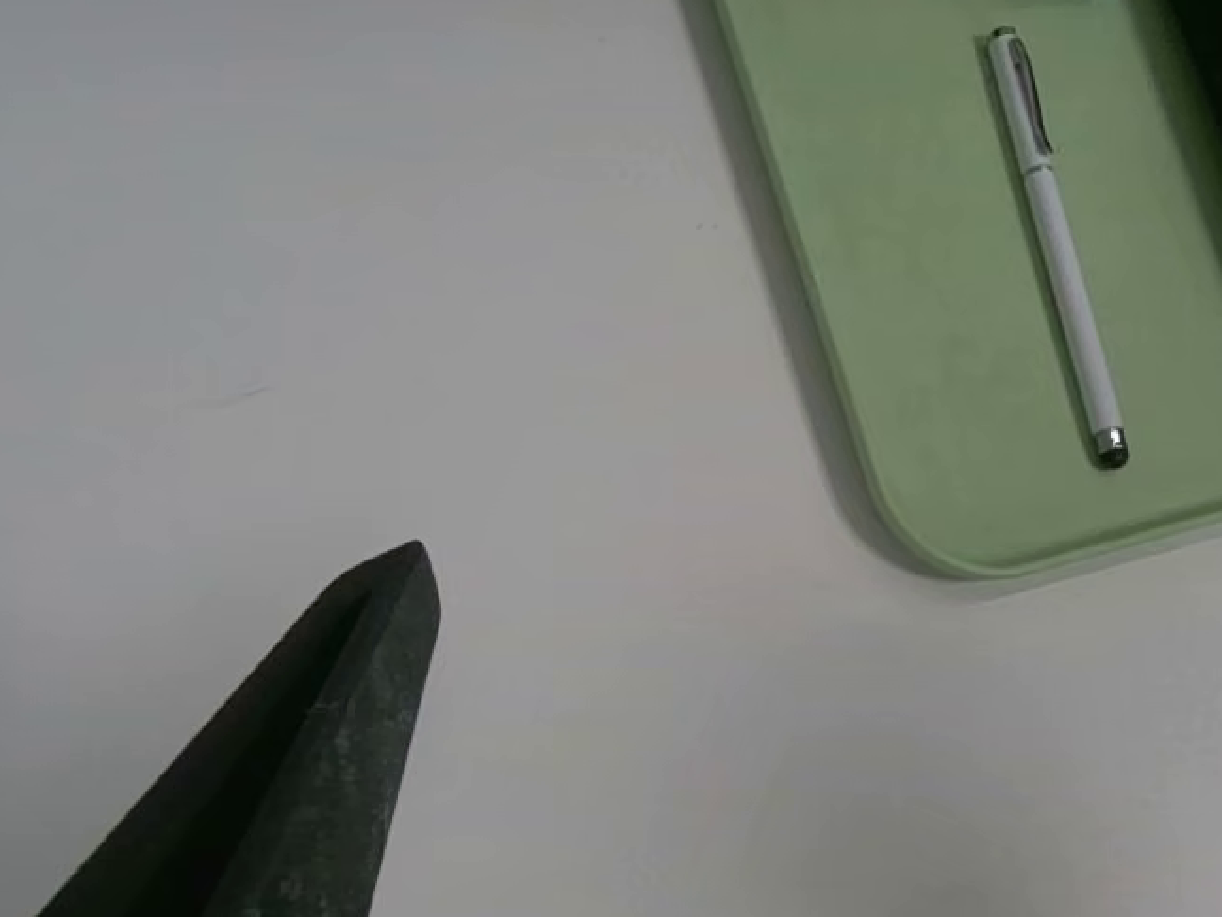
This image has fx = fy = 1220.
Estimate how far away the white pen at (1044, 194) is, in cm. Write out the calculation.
Real span ≈ 14.0 cm
Opposite edges: (1000, 28), (1118, 467)
Apparent span = √((1118 − 1000)² + (467 − 28)²) = 455 px
Depth = focal length × real span ÷ apparent span = 1220 × 14.0 ÷ 455 = 37.5 cm
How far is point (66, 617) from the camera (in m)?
0.274
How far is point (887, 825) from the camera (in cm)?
31.7
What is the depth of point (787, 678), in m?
0.317
